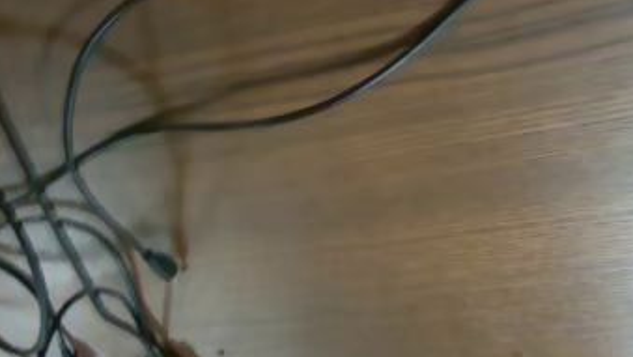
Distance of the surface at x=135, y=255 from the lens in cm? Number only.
31.3
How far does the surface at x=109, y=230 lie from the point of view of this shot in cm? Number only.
30.9
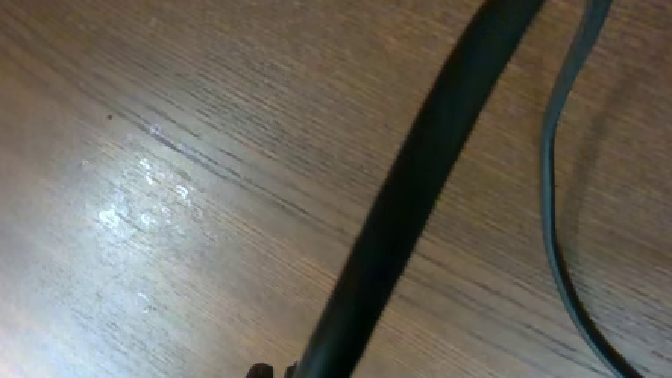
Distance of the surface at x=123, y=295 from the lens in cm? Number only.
26.6
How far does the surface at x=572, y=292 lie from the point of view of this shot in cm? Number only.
17.5
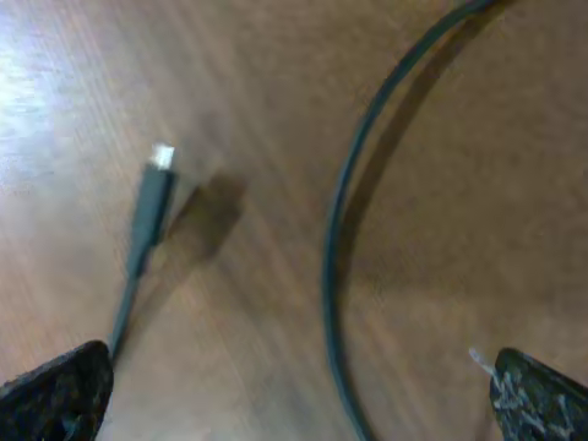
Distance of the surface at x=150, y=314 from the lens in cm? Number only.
13.2
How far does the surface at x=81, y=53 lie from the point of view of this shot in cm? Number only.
14.0
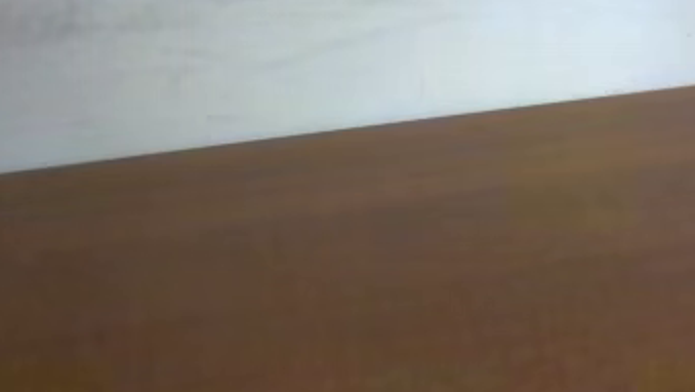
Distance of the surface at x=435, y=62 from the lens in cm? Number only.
61.8
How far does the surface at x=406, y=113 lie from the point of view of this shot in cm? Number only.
63.9
